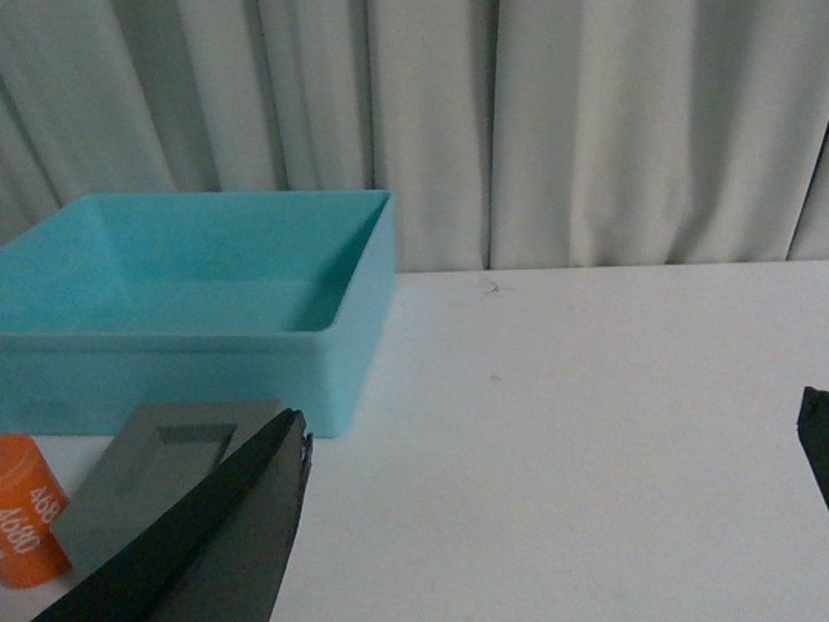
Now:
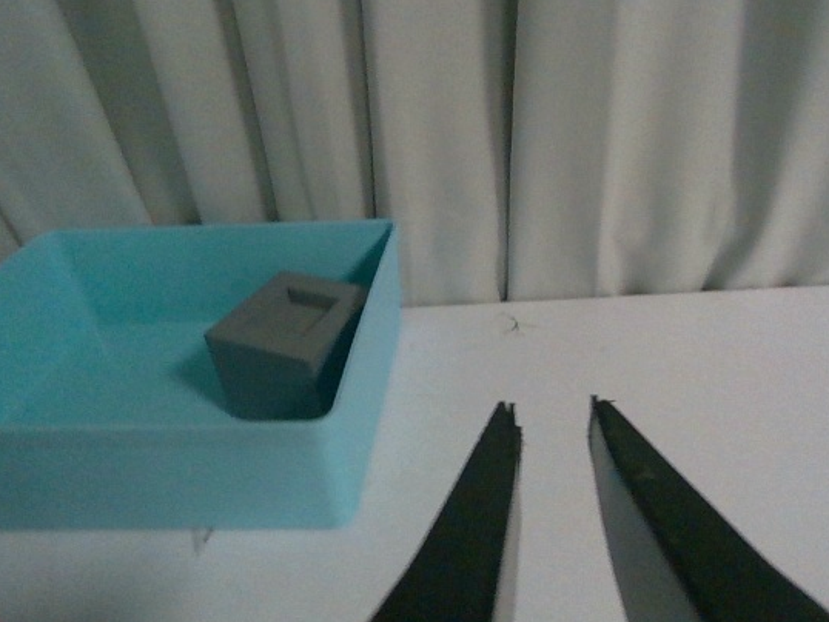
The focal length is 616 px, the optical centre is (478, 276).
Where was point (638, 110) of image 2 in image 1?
[603, 97]
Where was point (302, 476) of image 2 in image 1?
[306, 385]
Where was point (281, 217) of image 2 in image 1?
[291, 188]
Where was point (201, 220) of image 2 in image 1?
[221, 189]
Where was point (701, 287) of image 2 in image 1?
[664, 260]
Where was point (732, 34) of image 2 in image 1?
[684, 34]
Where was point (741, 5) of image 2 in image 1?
[691, 9]
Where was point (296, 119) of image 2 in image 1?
[308, 98]
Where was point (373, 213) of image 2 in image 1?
[372, 186]
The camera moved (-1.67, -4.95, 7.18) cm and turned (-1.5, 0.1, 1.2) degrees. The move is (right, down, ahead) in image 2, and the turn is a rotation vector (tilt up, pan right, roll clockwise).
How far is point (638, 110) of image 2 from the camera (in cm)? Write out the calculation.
Match in image 1: (603, 97)
Lens distortion: small
Without the rotation = (603, 97) rotated by (1.5, -0.1, -1.2) degrees = (599, 77)
Disparity in x = 599 − 638 = -39 px
Pixels from centre = 599 − 478 = 121 px
Depth = (focal length × move right − pixels from centre × move ahead) ÷ disparity = (616 × (-1.67) − 121 × 7.18) ÷ (-39) = (-1028.72 − 868.78) ÷ (-39) = -1897.5 ÷ (-39) = 48.7 cm
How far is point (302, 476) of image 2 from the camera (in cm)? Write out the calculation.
Match in image 1: (306, 385)
Lens distortion: small
Without the rotation = (306, 385) rotated by (1.5, -0.1, -1.2) degrees = (308, 372)
Disparity in y = 372 − 476 = -104 px
Pixels from centre = 372 − 276 = 96 px
Depth = (focal length × move down − pixels from centre × move ahead) ÷ disparity = (616 × (-4.95) − 96 × 7.18) ÷ (-104) = (-3049.2 − 689.28) ÷ (-104) = -3738.48 ÷ (-104) = 35.9 cm
